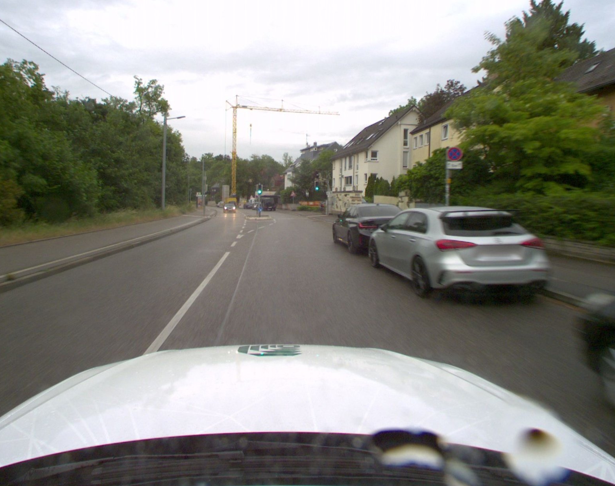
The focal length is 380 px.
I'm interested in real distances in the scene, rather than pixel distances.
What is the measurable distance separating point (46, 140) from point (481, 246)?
1946cm

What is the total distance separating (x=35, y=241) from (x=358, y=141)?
48367 mm

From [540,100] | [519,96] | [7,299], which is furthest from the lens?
[519,96]

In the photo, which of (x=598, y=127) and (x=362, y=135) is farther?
(x=362, y=135)

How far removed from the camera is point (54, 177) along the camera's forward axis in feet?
51.9

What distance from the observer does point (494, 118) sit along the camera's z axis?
612 inches

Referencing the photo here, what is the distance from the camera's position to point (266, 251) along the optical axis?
1180 cm

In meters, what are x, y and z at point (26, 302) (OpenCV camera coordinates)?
(-4.27, 0.91, 5.47)

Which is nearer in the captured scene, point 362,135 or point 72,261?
point 72,261

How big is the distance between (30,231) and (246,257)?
832cm

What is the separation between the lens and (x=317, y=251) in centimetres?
1186

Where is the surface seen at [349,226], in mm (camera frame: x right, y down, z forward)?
(1113, -465, 10656)

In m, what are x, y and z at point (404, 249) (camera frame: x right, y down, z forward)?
(1.62, 0.08, 6.81)

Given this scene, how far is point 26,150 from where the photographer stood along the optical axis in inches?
563

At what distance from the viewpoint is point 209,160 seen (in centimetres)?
6667

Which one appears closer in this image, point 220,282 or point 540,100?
point 220,282

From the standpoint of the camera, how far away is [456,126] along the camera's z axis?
15.7 metres

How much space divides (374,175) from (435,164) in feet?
117

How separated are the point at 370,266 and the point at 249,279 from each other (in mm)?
3069

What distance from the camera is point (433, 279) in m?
6.04

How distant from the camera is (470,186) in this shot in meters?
16.0

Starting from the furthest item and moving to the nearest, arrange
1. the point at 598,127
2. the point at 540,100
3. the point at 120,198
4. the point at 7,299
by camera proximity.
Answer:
the point at 120,198, the point at 540,100, the point at 598,127, the point at 7,299

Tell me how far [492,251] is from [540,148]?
29.4 ft
